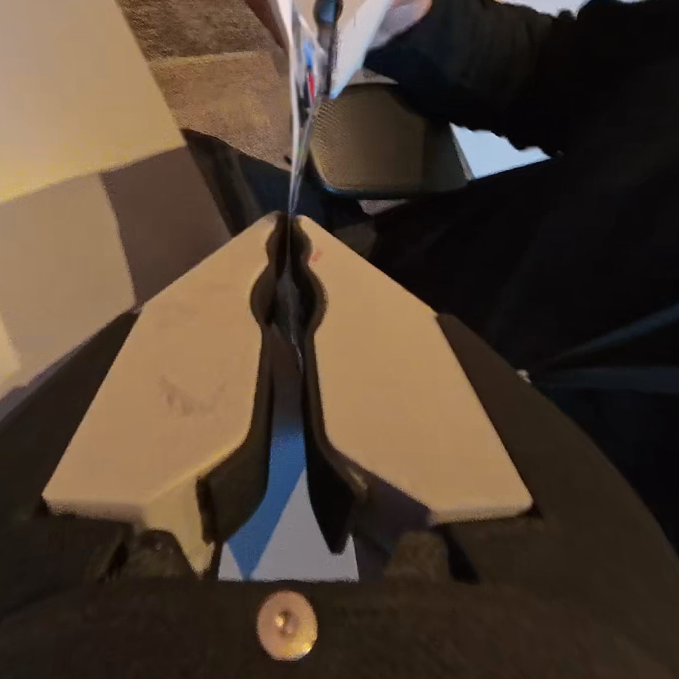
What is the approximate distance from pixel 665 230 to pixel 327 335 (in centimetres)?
28.8

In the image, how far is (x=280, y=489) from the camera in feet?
0.700

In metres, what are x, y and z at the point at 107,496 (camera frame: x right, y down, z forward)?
(-0.030, 0.020, 0.066)

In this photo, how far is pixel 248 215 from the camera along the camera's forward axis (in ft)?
1.161

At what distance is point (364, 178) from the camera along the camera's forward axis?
34.8cm

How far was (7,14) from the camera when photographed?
0.144 m

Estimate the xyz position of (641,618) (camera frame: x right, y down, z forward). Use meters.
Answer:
(0.031, 0.028, 0.062)

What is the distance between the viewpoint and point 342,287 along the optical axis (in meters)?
0.103

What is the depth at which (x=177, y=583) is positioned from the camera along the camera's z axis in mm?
56

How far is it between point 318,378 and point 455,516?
28 millimetres

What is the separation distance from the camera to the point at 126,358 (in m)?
0.084

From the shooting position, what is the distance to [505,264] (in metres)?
0.351

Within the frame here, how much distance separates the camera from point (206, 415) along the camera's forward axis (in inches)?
3.03

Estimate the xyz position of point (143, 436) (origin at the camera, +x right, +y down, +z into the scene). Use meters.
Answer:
(-0.028, 0.013, 0.073)
